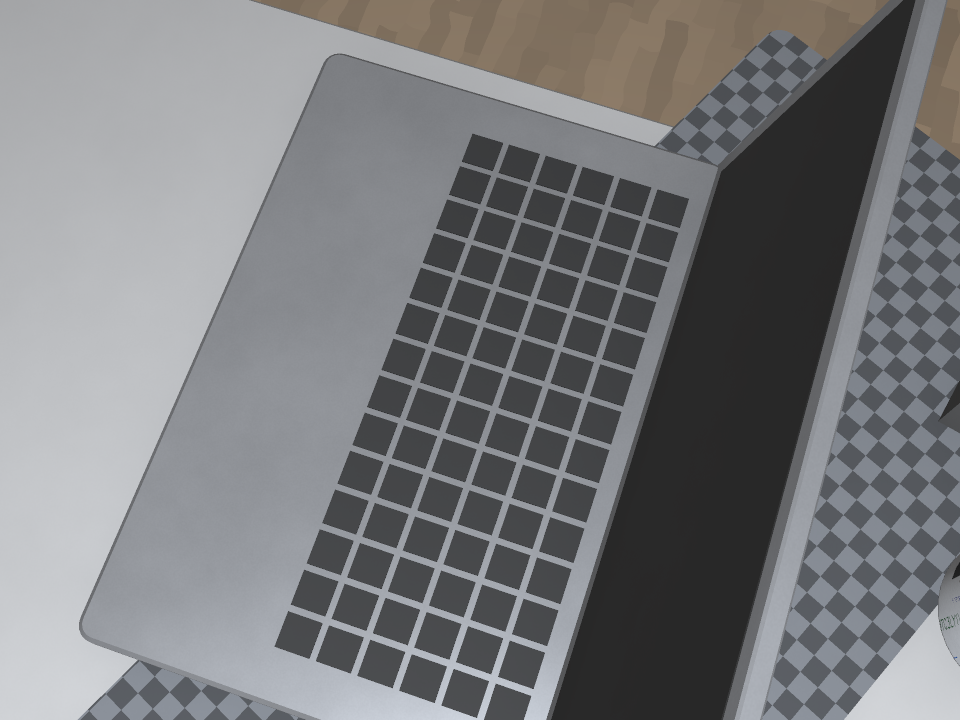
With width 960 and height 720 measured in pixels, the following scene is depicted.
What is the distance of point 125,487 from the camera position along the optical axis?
590 mm

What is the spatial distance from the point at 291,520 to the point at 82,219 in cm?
19.2

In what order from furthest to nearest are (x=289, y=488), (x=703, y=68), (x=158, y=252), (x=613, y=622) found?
1. (x=703, y=68)
2. (x=158, y=252)
3. (x=289, y=488)
4. (x=613, y=622)

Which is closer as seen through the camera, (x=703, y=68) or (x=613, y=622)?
(x=613, y=622)

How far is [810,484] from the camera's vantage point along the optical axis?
0.389 meters

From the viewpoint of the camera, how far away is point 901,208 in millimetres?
634

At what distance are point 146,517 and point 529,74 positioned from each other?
37.66 inches

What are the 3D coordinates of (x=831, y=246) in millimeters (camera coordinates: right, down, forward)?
(120, -39, 438)

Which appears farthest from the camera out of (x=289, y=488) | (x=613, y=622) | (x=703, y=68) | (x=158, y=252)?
(x=703, y=68)

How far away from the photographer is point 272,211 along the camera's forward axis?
62.1 cm

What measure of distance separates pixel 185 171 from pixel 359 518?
20.4 cm

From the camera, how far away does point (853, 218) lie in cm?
42.8

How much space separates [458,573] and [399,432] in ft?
0.229

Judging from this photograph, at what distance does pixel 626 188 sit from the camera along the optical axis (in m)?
0.624

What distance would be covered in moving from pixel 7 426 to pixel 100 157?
0.473 ft

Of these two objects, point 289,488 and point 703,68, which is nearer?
point 289,488

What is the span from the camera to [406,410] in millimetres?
587

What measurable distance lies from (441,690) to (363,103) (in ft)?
0.944

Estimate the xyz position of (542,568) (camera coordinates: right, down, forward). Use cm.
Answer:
(2.7, 9.1, 56.2)

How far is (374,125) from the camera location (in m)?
0.636

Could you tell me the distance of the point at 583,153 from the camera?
63.1 centimetres

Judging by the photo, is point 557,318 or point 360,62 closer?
point 557,318

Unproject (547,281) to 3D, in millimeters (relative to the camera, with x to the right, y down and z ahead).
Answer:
(32, -37, 607)
